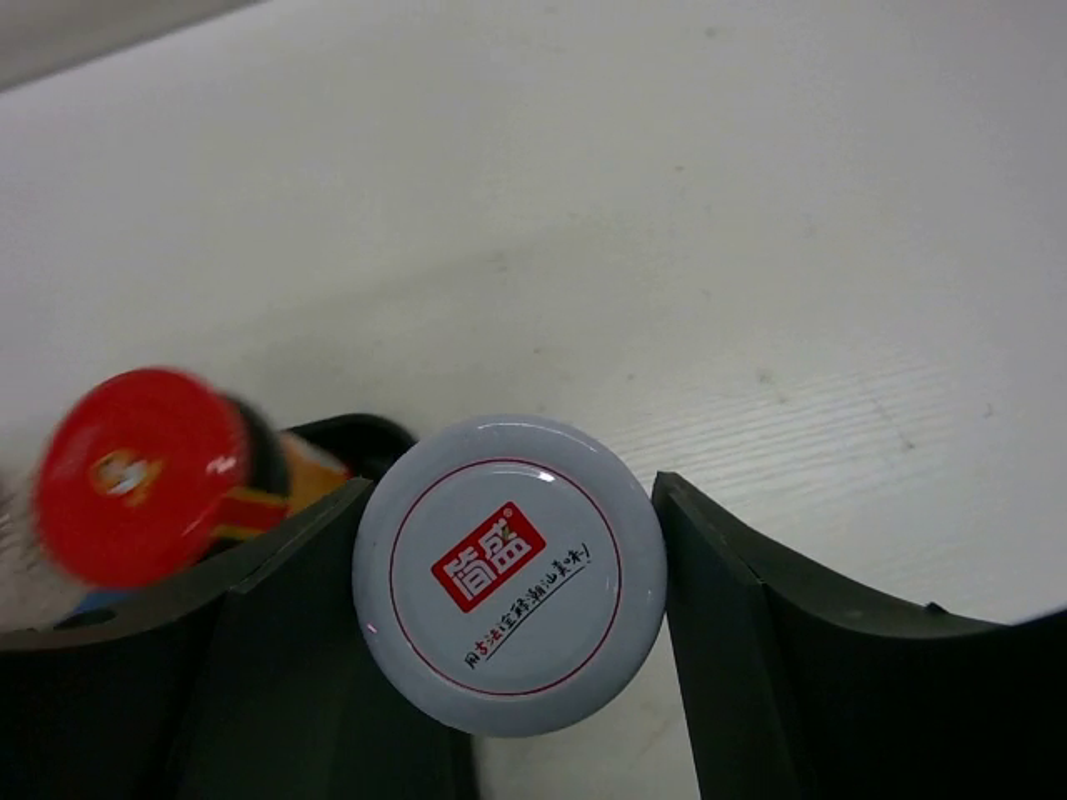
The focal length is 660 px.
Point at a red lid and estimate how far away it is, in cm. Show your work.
Location: (145, 457)
Edges: (82, 578), (193, 376)
Apparent size = sqrt((193 - 82)^2 + (578 - 376)^2) = 230 px
Actual size ≈ 6.4 cm
Distance = focal length * actual size / apparent size = 660 * 6.4 / 230 = 18.4 cm
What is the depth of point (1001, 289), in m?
0.30
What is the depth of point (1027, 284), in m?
0.29
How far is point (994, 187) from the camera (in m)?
0.31
